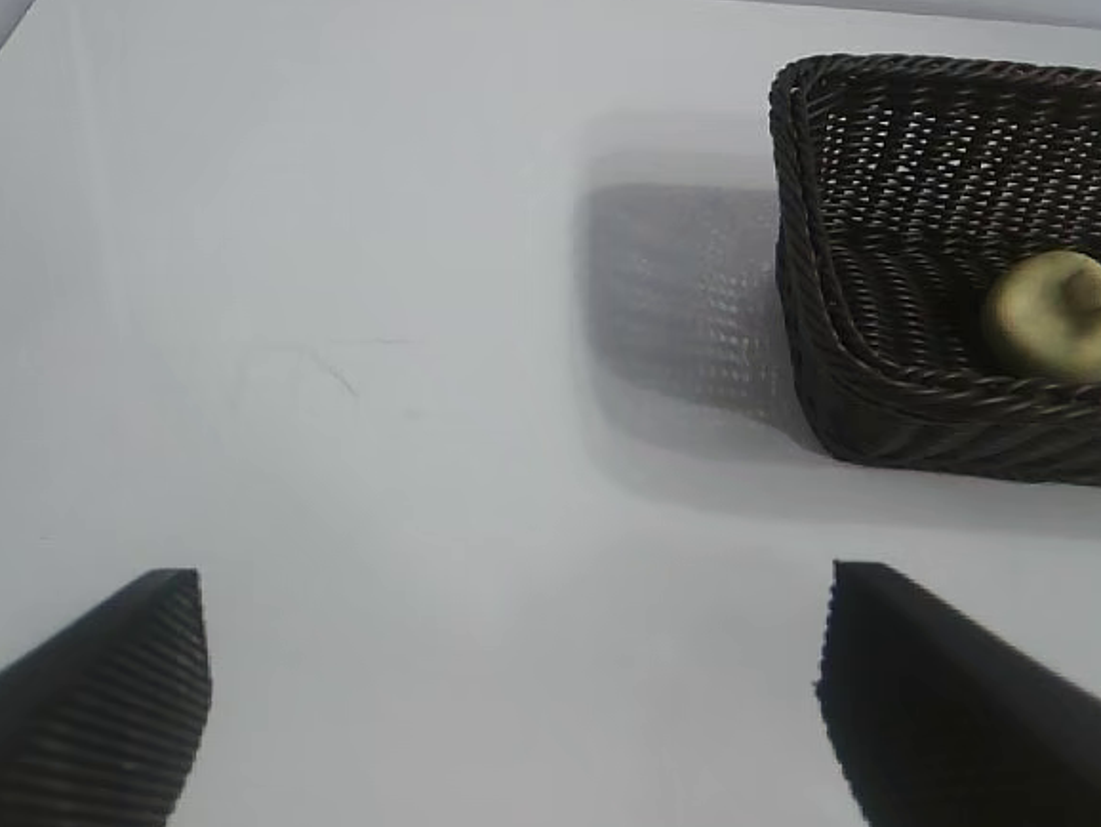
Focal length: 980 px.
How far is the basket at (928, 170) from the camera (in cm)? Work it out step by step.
Actual size ~ 19.0 cm
Opposite edges: (946, 60), (946, 471)
Size in the image = 471 - 60 = 411 px
Depth = focal length * actual size / size in the image = 980 * 19.0 / 411 = 45.3 cm
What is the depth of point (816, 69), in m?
0.448
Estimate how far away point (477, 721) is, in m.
0.350
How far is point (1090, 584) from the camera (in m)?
0.405
